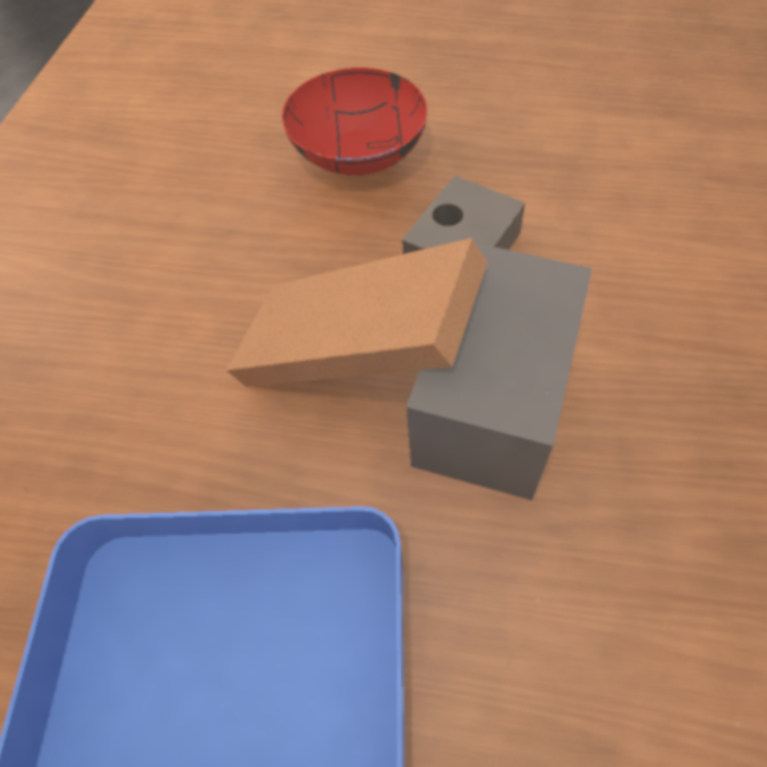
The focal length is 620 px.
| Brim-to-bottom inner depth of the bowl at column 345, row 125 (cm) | 3.9 |
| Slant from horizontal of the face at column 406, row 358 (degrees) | 90 |
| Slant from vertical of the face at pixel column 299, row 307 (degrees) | 58 |
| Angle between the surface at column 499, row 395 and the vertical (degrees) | 90 |
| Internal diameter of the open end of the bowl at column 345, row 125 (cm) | 11.5 |
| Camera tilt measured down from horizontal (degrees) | 59 |
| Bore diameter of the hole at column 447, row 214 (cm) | 2.3 |
